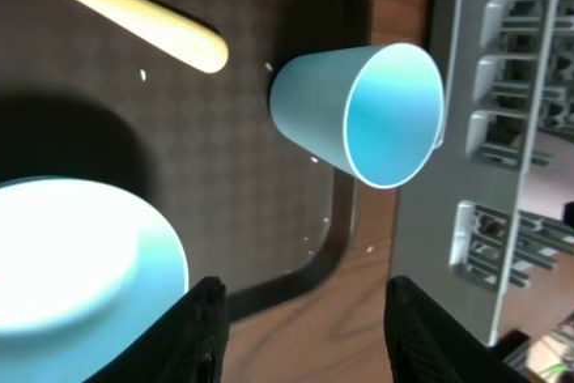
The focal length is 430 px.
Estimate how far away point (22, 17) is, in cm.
18.5
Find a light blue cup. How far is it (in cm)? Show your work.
Pixel: (383, 128)
Endpoints: (272, 115), (442, 115)
Apparent size = 442 - 272 = 170 px
Real size ≈ 10.1 cm
Depth = focal length × real size / apparent size = 430 × 10.1 / 170 = 25.5 cm
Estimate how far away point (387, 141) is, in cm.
25.9
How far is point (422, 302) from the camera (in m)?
0.078
